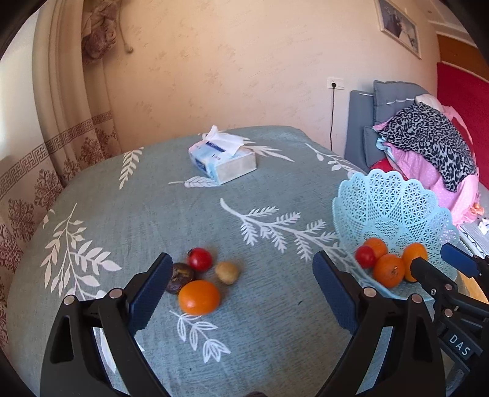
How far would I have to move to get from the dark wrinkled fruit seen at (184, 273) to the orange seen at (199, 296) in a straight line?

3.8 cm

Could you tell me the width of the red tomato seen at (199, 258)?

3.0 cm

Say which is nearer to the lens: the orange seen at (199, 296) or the tissue box.

The orange

